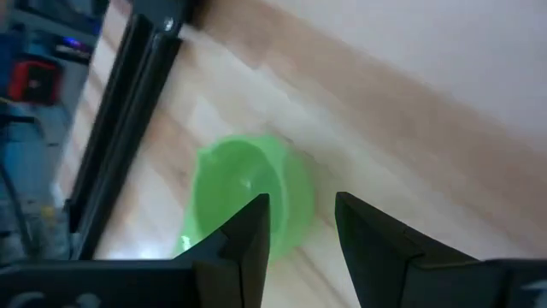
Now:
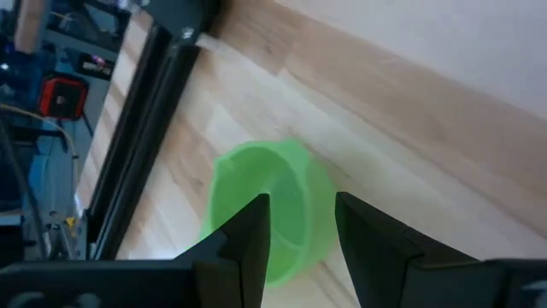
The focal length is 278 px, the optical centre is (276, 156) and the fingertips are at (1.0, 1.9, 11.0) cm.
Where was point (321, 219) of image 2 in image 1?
[298, 209]
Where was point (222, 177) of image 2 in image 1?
[205, 169]
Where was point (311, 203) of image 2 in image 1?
[288, 195]
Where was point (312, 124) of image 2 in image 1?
[290, 118]
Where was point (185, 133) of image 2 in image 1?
[167, 124]
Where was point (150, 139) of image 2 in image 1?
[132, 129]
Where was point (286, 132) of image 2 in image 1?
[265, 124]
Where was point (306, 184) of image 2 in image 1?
[283, 177]
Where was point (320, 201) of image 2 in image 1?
[296, 192]
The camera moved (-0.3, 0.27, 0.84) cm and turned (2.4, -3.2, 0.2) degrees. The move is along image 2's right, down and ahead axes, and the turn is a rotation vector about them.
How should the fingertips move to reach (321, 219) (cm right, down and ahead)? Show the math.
In image 1: (298, 209)
Lens distortion: small
Corrected for the turn = (298, 209) rotated by (-2.4, 3.2, -0.2) degrees = (314, 221)
Parallax in x = 314 - 321 = -7 px, too small to triangulate
Depth: about 14.8 cm
Right of the camera = (x - centre x) * depth / focal length = (321 - 276) * 14.8 / 278 = 2.4 cm
Down from the camera = (y - centre y) * depth / focal length = (219 - 156) * 14.8 / 278 = 3.4 cm
From the fingertips = (right, down, depth) - fingertips = (2.4, 3.4, 14.8) - (1.0, 1.9, 11.0) = (1.4, 1.5, 3.8) cm
Between the fingers? no
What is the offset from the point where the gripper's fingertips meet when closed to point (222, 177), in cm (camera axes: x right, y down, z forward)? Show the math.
In image 1: (205, 169)
Lens distortion: small
Corrected for the turn = (205, 169) rotated by (-2.4, 3.2, -0.2) degrees = (221, 181)
Parallax in y = 181 - 177 = 4 px, too small to triangulate
Depth: about 17.6 cm
Right of the camera = (x - centre x) * depth / focal length = (222 - 276) * 17.6 / 278 = -3.4 cm
Down from the camera = (y - centre y) * depth / focal length = (177 - 156) * 17.6 / 278 = 1.3 cm
From the fingertips = (right, down, depth) - fingertips = (-3.4, 1.3, 17.6) - (1.0, 1.9, 11.0) = (-4.4, -0.6, 6.6) cm
Between the fingers? no
